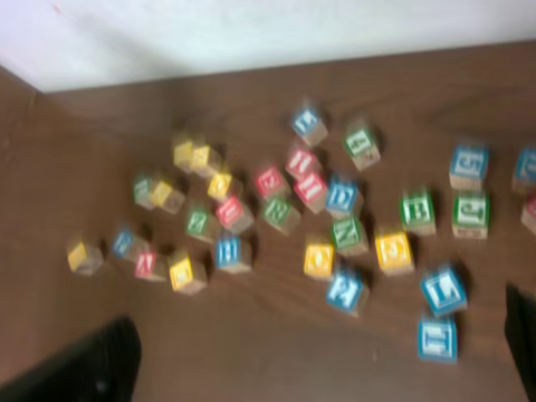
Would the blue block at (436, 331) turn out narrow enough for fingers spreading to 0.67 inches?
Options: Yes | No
No
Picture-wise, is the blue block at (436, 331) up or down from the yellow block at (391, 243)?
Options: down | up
down
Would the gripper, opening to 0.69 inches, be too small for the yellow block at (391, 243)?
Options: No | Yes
Yes
